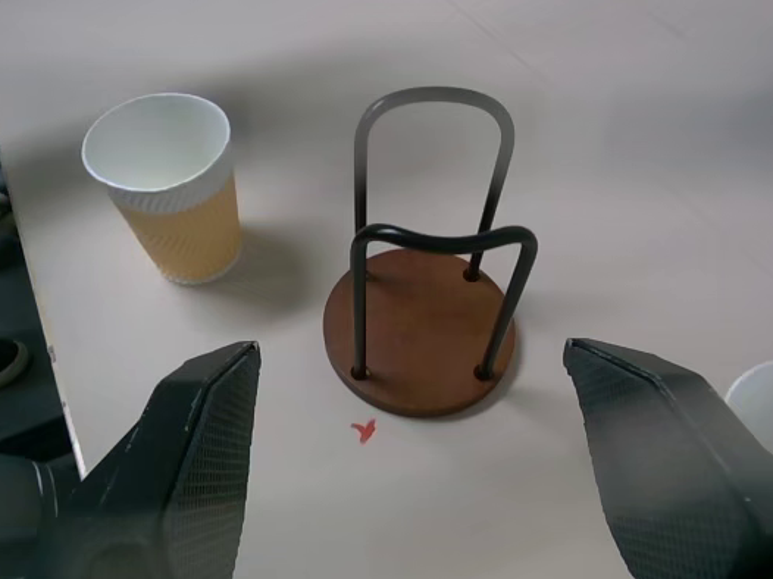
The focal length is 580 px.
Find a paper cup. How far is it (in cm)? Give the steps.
Position in the image: (157, 150)
Edge pixels: (126, 101), (237, 255)
Size in the image = √((237 - 126)² + (255 - 101)²) = 190 px
Physical size ≈ 10.1 cm
Distance = focal length · physical size / size in the image = 580 · 10.1 / 190 = 30.8 cm
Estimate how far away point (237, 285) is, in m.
0.34
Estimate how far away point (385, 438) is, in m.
0.29
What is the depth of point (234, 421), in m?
0.09
